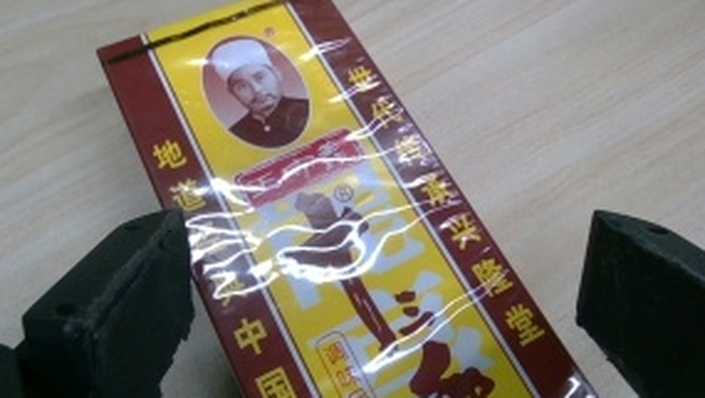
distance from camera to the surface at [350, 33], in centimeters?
13.4 cm.

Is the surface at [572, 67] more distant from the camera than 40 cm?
Nope

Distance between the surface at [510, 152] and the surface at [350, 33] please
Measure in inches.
It comes to 2.2 in.

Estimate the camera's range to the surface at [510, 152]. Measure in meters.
0.152 m or so.

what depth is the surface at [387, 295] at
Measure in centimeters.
About 10.6 cm from the camera.

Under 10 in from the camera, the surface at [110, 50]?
Yep

